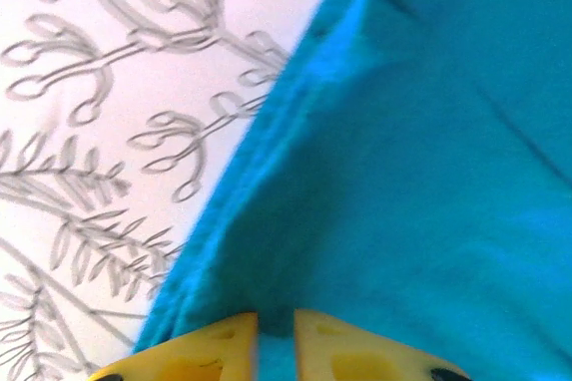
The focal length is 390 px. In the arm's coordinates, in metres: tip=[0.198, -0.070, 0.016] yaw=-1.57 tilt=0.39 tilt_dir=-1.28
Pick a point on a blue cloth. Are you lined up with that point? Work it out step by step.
Blue cloth: pixel (399, 196)
Going straight down, the gripper lands at: (276, 330)
Gap right in the image ≈ 0.030 m
Gap up in the image ≈ 0.032 m
Image right, in the arm's axes = (cos(yaw), sin(yaw)) = (cos(-1.57), sin(-1.57)) = (0.001, -1.000)
Image up, in the arm's axes = (-sin(yaw), cos(yaw)) = (1.000, 0.001)
Move = gap right × image right + gap up × image up = 0.030 × (0.001, -1.000) + 0.032 × (1.000, 0.001) = (0.032, -0.030) m
New position = tip + move = (0.198, -0.070) + (0.032, -0.030) = (0.230, -0.100) m
Length of the move = √(0.032² + (-0.030)²) = 0.044 m
Lined up (within 0.02 m)? 0.044 ≥ 0.02, so no
